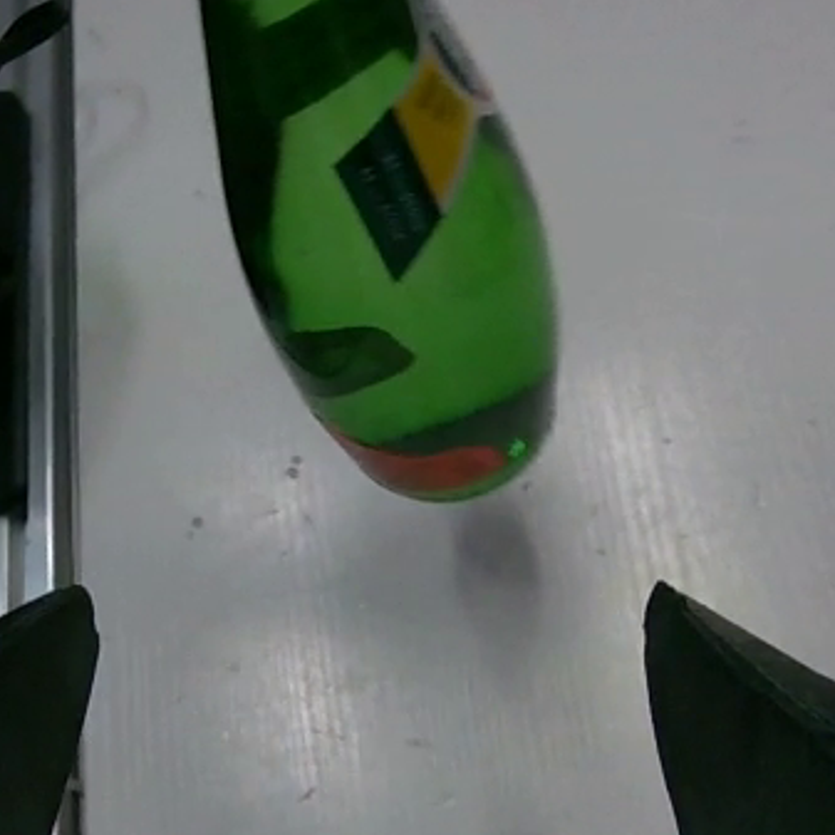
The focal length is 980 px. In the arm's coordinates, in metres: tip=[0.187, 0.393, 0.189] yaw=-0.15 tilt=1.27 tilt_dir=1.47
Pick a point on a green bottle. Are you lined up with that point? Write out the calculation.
Green bottle: pixel (382, 204)
Where the gripper would land, going straight down: (477, 758)
Offset right in the image: about 0.002 m
Offset up in the image: about 0.078 m
Image right, in the arm's axes = (cos(yaw), sin(yaw)) = (cos(-0.15), sin(-0.15)) = (0.989, -0.149)
Image up, in the arm's axes = (-sin(yaw), cos(yaw)) = (0.149, 0.989)
Move = offset right * image right + offset up * image up = 0.002 * (0.989, -0.149) + 0.078 * (0.149, 0.989) = (0.014, 0.077) m
New position = tip + move = (0.187, 0.393) + (0.014, 0.077) = (0.201, 0.470) m
Length of the move = sqrt(0.014^2 + 0.077^2) = 0.078 m
Lined up (within 0.02 m)? 0.078 >= 0.02, so no
